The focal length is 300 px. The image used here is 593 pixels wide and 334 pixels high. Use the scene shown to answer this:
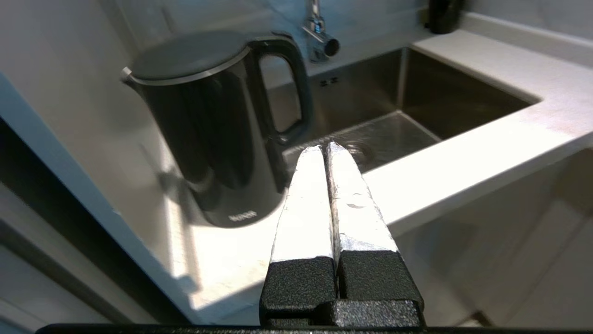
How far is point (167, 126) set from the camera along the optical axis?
0.32 meters

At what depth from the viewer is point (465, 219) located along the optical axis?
47.2 centimetres

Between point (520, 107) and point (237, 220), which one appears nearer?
point (237, 220)

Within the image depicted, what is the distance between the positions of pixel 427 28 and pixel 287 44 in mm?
699

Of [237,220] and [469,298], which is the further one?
[469,298]

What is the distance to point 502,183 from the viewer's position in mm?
452

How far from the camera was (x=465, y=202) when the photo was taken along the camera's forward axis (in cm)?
44.4

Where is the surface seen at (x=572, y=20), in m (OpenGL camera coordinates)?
(0.553, 0.301, -0.600)

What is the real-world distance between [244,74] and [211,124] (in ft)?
0.20

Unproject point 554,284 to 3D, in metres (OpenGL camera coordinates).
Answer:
(0.625, -0.277, -0.722)

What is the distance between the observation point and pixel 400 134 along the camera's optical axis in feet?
2.75

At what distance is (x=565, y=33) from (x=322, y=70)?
20.30 inches

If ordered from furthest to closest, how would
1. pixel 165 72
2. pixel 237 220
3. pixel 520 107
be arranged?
pixel 520 107
pixel 237 220
pixel 165 72

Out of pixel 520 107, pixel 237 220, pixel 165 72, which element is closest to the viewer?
pixel 165 72

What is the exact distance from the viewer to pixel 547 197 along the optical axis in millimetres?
546

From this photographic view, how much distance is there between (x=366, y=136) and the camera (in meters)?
0.86

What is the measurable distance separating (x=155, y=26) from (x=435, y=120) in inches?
27.95

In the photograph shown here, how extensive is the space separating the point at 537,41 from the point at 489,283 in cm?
56.9

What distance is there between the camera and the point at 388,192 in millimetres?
464

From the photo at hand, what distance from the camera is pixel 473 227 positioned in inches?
19.62

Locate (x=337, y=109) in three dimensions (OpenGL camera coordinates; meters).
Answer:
(0.113, 0.171, -0.848)

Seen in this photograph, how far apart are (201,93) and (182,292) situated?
0.777ft

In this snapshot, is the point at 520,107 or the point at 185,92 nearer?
the point at 185,92
